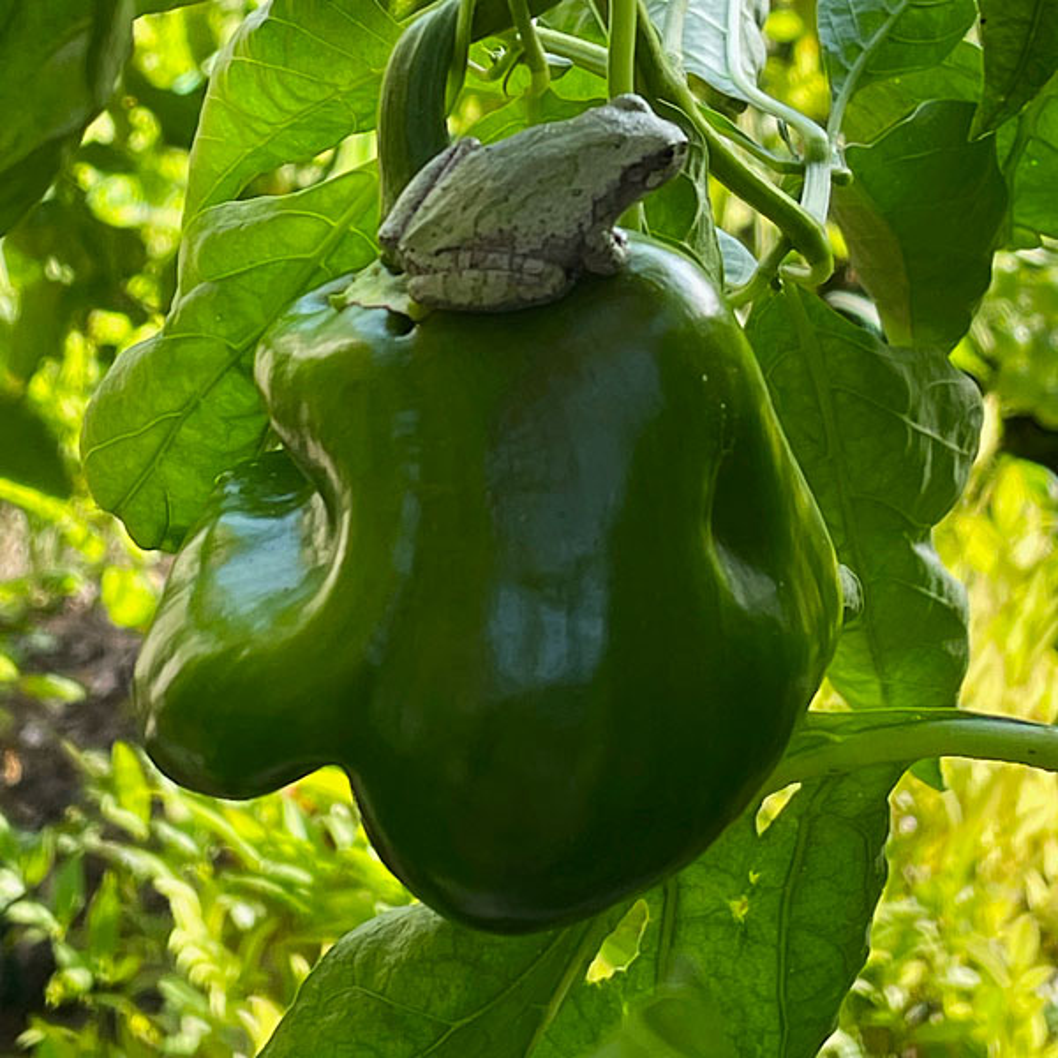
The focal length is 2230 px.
Prompt: How wide must the gripper open to fit around the frog @ column 528, row 207? Reply in plain English.
Response: Measured across, the frog @ column 528, row 207 comes to 0.8 inches.

Prompt: The green bell pepper @ column 505, row 591 width? Reply in plain English.
Response: The estimated width of the green bell pepper @ column 505, row 591 is 3.5 inches.

Prompt: Along whichever side is longest, how long is the frog @ column 528, row 207? Reply in plain English.
Response: The length of the frog @ column 528, row 207 is about 1.5 inches.

Prompt: Range to the green bell pepper @ column 505, row 591? Reply in plain English.
Response: The green bell pepper @ column 505, row 591 lies at roughly 10.7 inches from the camera.

Prompt: depth of the sunlit leaf @ column 212, row 351
Reply in plain English.
Response: Relative to the camera, the sunlit leaf @ column 212, row 351 sits at a depth of 15.1 inches.

